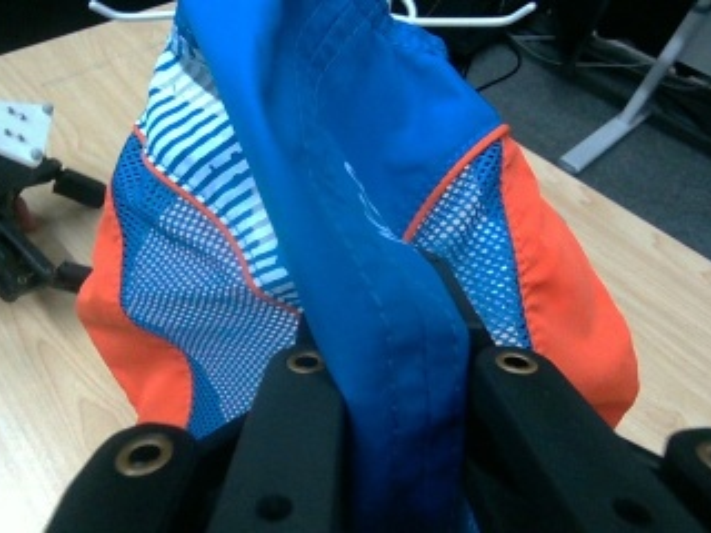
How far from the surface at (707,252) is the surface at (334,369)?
about 158.4 cm
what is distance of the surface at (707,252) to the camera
about 133.8 cm
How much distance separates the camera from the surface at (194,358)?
about 12.3 cm
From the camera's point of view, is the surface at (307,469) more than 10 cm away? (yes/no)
no
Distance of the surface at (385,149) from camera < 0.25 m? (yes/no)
yes
